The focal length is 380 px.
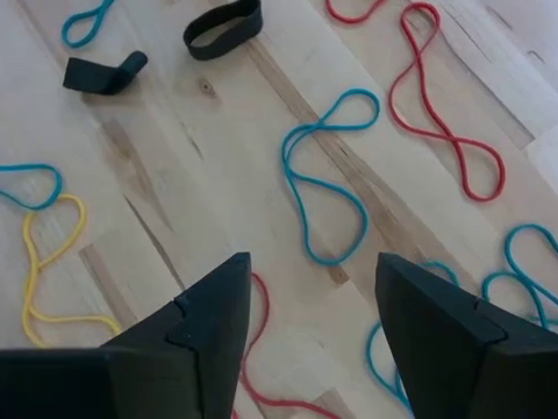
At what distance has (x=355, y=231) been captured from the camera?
0.759 feet

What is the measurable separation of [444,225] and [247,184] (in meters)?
0.12

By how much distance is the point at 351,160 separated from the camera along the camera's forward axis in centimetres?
23.9

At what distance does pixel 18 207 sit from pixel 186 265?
0.397ft

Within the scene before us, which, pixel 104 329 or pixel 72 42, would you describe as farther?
pixel 72 42

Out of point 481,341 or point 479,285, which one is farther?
point 479,285

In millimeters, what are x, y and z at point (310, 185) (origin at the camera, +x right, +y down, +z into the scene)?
(20, -15, 238)

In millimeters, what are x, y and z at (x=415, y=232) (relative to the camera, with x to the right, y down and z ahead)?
(83, 14, 229)

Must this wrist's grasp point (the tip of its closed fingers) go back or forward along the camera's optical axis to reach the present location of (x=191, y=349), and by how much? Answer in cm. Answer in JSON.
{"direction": "back", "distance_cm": 5.1}

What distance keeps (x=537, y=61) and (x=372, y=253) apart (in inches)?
6.53

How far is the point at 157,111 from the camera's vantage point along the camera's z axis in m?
0.25

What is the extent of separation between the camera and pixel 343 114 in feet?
0.80

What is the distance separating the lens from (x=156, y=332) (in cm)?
6.3

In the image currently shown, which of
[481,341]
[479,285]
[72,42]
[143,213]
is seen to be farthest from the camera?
[72,42]

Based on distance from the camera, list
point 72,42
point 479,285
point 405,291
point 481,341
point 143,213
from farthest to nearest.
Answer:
point 72,42 > point 143,213 > point 479,285 > point 405,291 > point 481,341

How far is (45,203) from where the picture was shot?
0.814 ft

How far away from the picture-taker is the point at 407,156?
9.31 inches

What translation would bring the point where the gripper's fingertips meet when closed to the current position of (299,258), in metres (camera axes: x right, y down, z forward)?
(0.000, 0.011, 0.122)

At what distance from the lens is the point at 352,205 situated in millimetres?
234

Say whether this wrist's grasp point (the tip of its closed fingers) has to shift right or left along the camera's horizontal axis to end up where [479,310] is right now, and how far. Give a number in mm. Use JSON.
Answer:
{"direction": "right", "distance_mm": 26}

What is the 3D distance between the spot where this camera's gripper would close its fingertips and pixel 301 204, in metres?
0.13

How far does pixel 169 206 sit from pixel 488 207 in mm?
198

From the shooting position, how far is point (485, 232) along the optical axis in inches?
8.88

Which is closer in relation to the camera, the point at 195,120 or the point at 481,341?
the point at 481,341

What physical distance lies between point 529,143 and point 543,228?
0.05 m

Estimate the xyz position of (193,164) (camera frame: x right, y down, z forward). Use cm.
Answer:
(-5.5, -2.9, 24.6)

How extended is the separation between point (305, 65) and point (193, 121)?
83 mm
